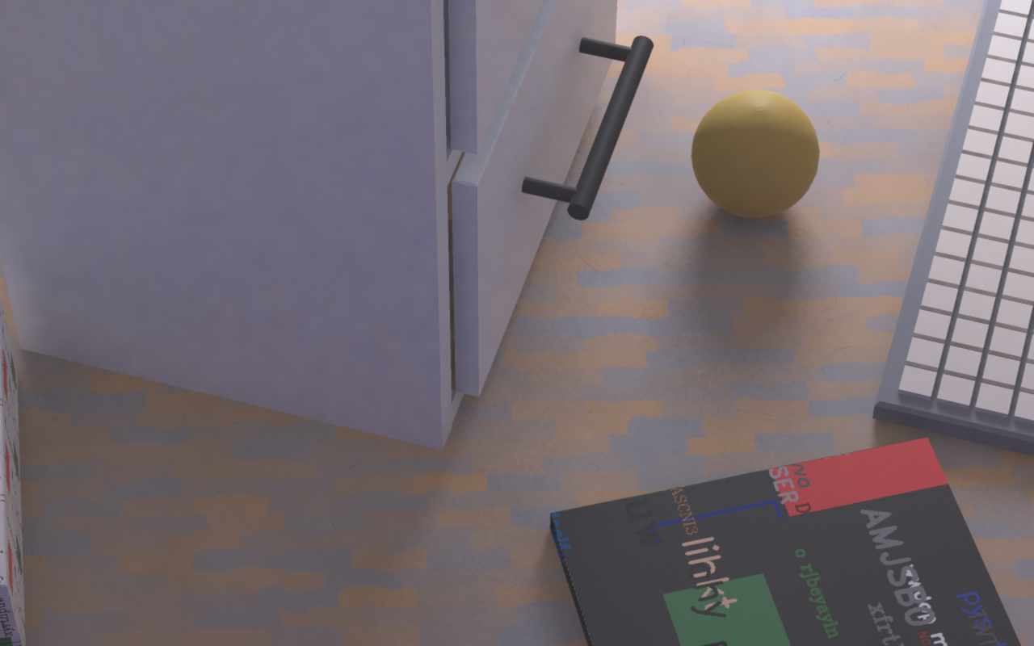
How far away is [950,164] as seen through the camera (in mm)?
1392

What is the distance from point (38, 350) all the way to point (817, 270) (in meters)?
0.400

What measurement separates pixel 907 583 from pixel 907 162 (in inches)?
11.20

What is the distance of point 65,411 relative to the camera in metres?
1.298

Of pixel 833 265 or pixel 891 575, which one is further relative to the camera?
pixel 833 265

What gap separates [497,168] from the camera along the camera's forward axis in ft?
3.945

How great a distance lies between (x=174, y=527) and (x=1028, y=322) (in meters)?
0.435

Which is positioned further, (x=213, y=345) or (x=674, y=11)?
(x=674, y=11)

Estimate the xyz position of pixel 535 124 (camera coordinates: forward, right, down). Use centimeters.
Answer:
(126.8, 0.9, -9.5)

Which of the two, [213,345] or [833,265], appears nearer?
[213,345]

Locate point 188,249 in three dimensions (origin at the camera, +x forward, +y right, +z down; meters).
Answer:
(1.224, -0.153, -0.034)

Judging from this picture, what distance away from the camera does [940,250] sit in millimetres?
1348

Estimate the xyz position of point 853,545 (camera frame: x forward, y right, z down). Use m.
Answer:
(1.232, 0.157, 0.104)

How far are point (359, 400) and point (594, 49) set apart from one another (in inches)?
8.58

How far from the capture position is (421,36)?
1.076m

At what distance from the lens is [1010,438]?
127.6 centimetres

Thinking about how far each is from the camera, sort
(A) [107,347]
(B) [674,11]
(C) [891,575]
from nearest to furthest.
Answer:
(C) [891,575], (A) [107,347], (B) [674,11]

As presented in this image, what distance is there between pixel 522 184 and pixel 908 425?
0.224 meters

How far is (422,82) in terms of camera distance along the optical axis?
1.095 metres

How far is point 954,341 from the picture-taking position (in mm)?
1308

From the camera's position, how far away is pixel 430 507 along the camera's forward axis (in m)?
1.261

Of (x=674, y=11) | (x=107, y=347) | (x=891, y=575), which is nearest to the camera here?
(x=891, y=575)

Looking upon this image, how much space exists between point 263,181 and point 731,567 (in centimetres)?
28.1
